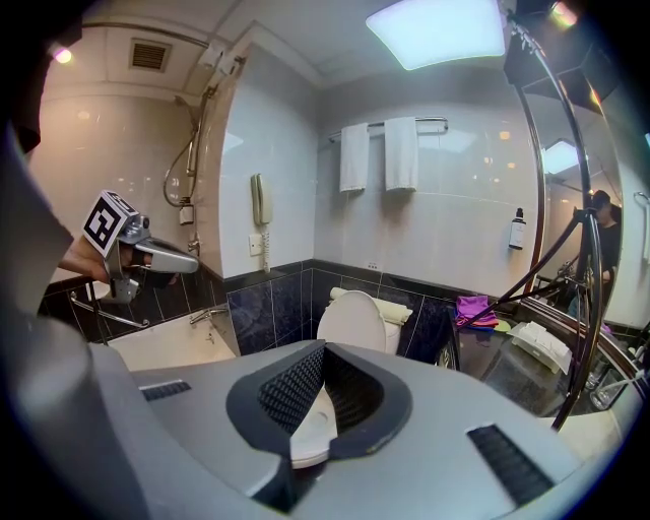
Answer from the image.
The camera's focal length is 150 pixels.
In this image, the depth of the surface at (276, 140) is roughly 60.2 cm.
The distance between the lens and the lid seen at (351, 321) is 67.6 cm.
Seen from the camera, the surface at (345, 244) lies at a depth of 85.6 cm.
